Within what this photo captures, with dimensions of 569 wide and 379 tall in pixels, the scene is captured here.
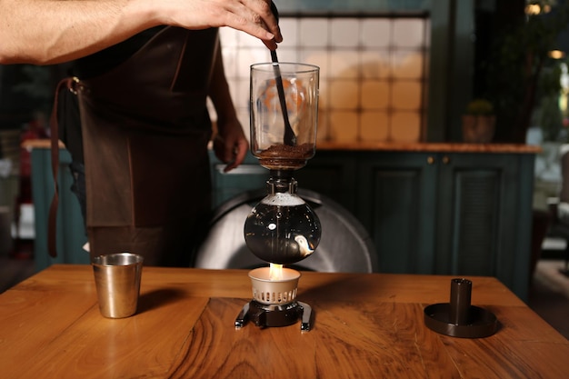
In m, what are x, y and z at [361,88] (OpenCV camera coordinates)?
(0.42, -0.55, 3.10)

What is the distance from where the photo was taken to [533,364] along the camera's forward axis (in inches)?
27.0

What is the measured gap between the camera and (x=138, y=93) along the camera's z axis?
4.23ft

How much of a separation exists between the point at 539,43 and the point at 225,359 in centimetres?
275

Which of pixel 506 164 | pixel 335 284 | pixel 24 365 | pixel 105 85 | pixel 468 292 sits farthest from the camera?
pixel 506 164

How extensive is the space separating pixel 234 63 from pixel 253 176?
0.79 meters

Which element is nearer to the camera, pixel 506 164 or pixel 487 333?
pixel 487 333

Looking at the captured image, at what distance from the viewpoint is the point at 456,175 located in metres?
2.59

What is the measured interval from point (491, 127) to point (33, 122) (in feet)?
9.67

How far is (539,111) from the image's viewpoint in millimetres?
3961

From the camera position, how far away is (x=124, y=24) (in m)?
0.95

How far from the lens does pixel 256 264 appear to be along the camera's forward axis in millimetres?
1269

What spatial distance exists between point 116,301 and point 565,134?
390 centimetres

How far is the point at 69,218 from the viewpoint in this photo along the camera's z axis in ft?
8.69

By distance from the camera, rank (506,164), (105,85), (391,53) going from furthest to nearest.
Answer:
1. (391,53)
2. (506,164)
3. (105,85)

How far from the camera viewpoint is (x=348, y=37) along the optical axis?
120 inches

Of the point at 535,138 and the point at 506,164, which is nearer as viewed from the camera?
the point at 506,164

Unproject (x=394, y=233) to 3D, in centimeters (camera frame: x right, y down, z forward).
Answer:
(51, 20, 264)

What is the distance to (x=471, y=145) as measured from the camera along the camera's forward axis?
8.32 ft

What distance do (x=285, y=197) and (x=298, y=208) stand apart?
25mm

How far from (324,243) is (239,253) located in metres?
0.19

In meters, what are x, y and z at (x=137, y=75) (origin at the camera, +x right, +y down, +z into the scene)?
(-0.32, -0.25, 1.26)

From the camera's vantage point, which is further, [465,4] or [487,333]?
[465,4]
